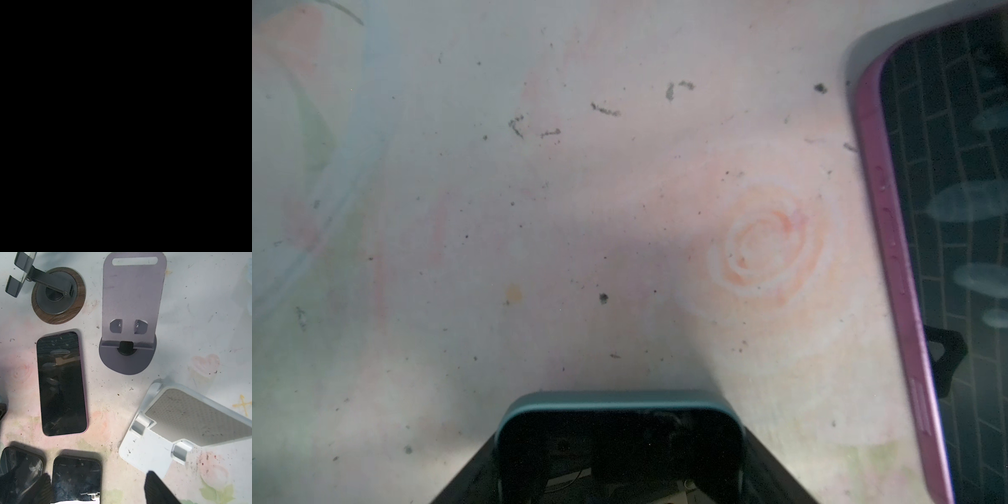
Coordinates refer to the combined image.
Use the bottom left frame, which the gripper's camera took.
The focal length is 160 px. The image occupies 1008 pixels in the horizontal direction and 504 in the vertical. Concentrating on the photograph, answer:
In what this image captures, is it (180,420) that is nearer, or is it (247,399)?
(180,420)

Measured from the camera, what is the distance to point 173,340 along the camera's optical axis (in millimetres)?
258

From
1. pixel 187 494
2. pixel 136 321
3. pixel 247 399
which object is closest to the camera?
pixel 136 321

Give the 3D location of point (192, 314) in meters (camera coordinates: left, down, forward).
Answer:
(-0.095, -0.086, 0.266)

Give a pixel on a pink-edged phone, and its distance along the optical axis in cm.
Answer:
(61,383), 23.0 cm

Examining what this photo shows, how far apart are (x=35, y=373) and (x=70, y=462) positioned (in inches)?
5.57

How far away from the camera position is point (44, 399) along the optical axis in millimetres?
225

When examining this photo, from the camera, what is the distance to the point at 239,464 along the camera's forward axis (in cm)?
23.0

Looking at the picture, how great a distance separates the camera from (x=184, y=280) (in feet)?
0.906

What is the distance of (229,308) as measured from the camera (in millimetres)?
269

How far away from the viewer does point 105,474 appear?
21.8 centimetres

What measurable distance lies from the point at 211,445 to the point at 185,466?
8.8 centimetres

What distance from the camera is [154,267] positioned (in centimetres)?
16.3

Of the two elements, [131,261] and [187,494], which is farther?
[187,494]

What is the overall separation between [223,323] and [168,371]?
0.100 meters

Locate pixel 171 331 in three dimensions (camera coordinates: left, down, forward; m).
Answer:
(-0.065, -0.063, 0.260)

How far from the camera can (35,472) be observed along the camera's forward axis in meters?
0.204

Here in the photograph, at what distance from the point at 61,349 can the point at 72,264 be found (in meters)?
0.151
